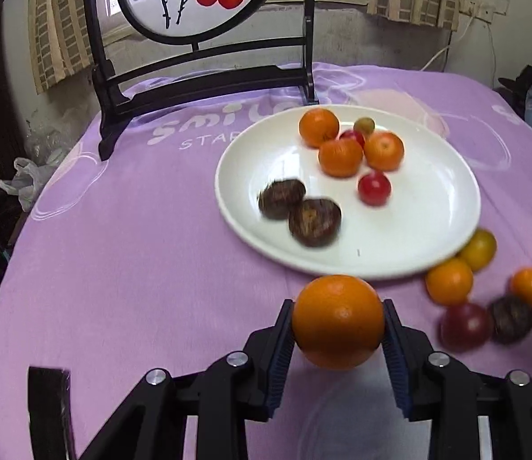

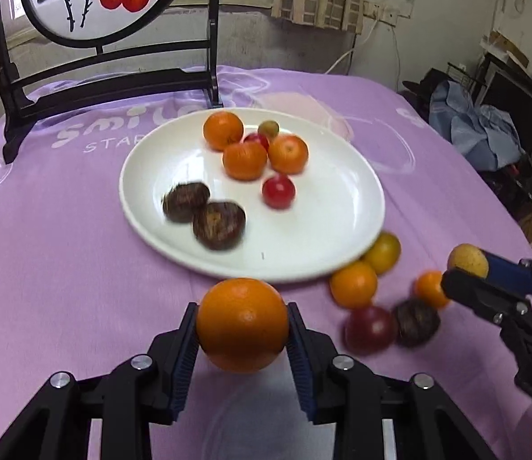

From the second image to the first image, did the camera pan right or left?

Left.

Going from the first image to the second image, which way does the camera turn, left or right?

Right.

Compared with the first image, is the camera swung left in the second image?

No.

